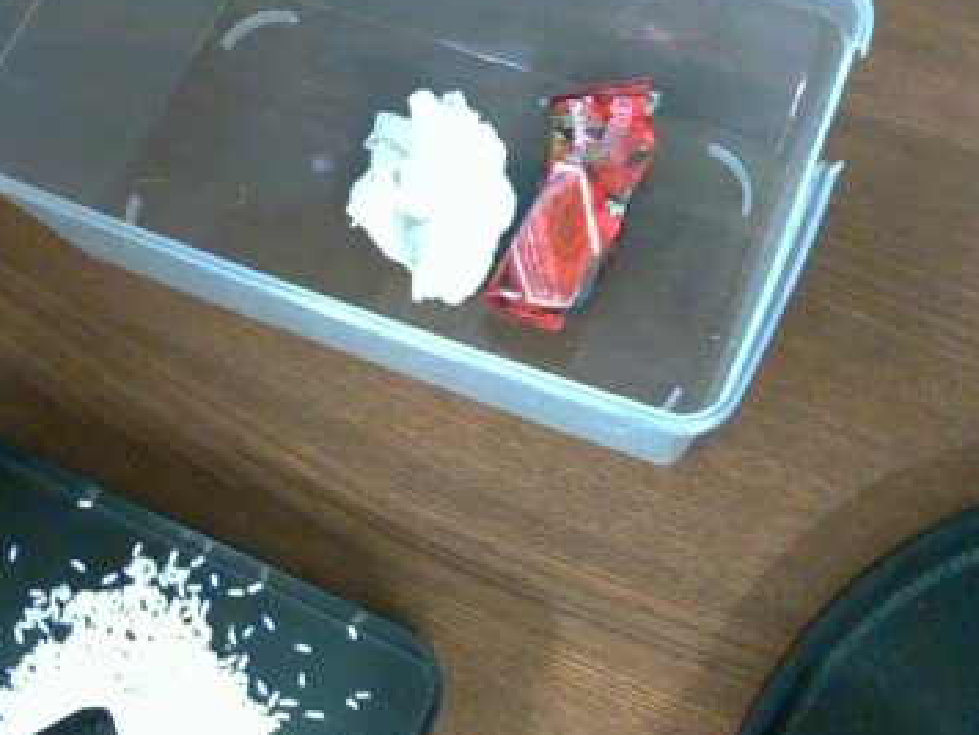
Switching this landscape shot to portrait by rotating it 90 degrees to the left, is the red snack wrapper below or above the tissue?
Above
Going left to right through the image, is the tissue the first of the red snack wrapper and the tissue you would count?
Yes
